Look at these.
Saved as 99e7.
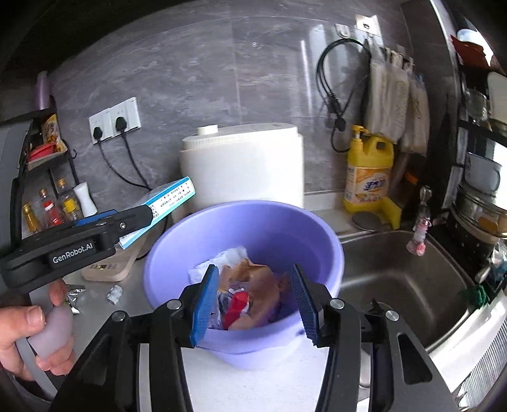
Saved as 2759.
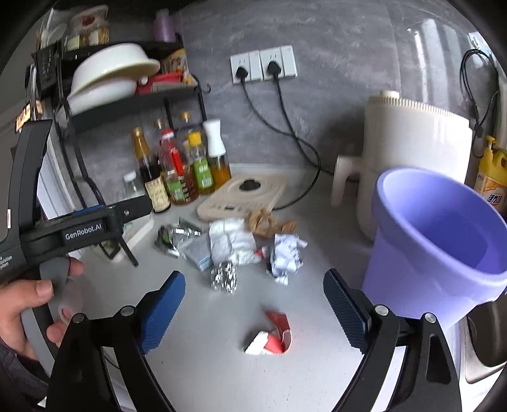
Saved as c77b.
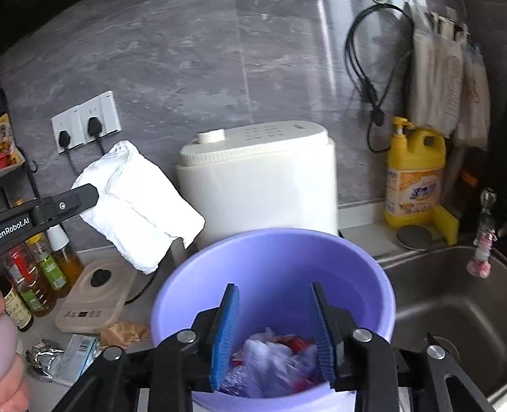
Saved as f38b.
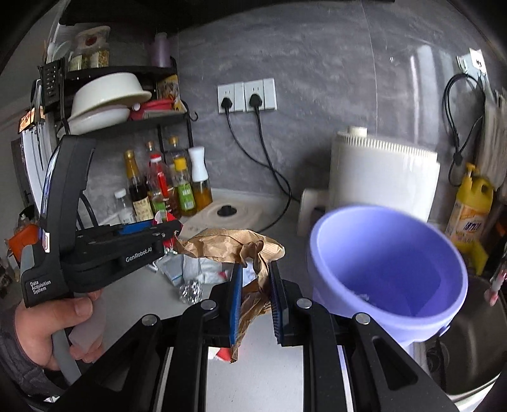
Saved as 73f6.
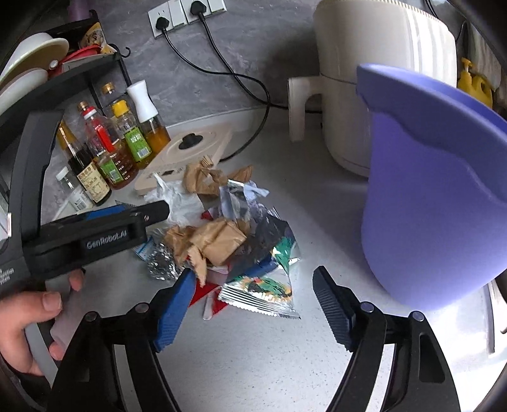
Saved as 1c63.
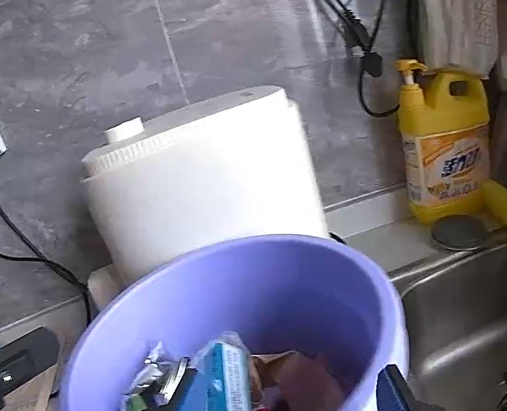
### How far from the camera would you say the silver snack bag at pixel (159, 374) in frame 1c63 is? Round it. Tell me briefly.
9 inches or so.

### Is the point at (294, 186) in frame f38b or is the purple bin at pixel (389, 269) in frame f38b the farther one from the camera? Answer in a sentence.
The point at (294, 186) in frame f38b is further.

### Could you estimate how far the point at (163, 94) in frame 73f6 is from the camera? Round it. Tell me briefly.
Looks like 15 inches.

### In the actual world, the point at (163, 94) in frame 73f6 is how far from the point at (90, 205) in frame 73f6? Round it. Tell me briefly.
Looks like 13 inches.

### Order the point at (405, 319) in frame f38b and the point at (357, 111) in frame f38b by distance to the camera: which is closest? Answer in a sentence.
That's the point at (405, 319) in frame f38b.

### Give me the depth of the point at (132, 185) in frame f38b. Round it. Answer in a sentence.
I'd estimate 19 inches.

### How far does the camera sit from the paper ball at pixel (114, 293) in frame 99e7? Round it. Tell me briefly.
Roughly 12 inches.

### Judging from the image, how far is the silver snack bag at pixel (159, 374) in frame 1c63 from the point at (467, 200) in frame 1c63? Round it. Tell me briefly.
About 19 inches apart.

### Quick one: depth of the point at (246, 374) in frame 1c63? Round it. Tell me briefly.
About 9 inches from the camera.

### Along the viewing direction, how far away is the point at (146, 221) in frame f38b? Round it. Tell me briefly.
Roughly 8 inches.

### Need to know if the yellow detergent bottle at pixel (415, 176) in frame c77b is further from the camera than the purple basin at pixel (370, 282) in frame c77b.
yep

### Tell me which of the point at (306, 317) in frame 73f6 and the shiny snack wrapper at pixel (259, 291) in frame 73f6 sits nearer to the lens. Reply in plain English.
The shiny snack wrapper at pixel (259, 291) in frame 73f6, by the look of it.

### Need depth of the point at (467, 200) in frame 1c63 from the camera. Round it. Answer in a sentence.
The camera is 20 inches from the point at (467, 200) in frame 1c63.

